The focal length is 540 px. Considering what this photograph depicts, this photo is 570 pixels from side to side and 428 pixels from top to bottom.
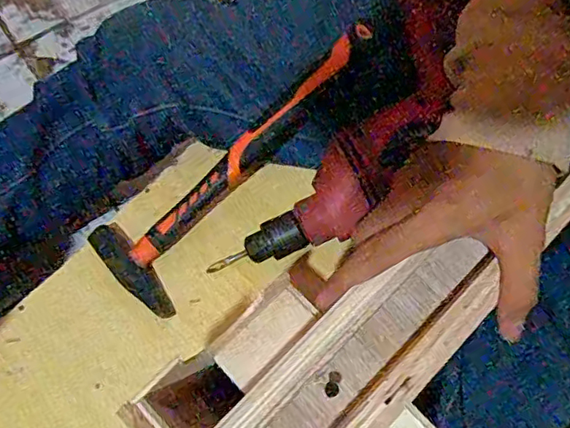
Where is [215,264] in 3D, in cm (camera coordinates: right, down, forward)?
(-5.8, 4.2, 44.7)

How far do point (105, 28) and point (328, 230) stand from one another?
0.841ft

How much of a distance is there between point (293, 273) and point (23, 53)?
1.615 ft

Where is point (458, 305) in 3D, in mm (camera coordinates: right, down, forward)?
(98, 51, 302)

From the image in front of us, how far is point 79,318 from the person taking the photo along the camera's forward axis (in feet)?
1.398

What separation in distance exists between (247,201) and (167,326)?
4.86 inches

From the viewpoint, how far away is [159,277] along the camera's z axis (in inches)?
17.23

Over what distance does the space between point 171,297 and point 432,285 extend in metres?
0.212

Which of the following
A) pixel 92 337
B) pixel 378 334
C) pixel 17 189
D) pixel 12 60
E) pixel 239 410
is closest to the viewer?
pixel 239 410

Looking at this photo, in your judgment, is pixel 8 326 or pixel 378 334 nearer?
pixel 378 334

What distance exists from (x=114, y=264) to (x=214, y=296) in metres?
0.085

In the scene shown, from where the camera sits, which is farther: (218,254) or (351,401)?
(218,254)

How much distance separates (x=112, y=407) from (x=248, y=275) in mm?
144

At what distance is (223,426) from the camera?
0.278 meters

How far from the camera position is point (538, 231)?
0.957 feet

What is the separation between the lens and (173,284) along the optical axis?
438 mm

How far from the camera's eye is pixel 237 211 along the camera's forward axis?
463mm

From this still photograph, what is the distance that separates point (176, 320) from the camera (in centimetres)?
43.0

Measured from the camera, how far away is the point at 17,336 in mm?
425

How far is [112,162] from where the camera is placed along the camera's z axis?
0.511 meters

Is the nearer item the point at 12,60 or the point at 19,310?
the point at 19,310

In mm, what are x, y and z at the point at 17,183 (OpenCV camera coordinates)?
(-243, -28, 488)

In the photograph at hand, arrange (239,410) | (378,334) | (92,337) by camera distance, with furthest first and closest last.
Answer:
(92,337), (378,334), (239,410)
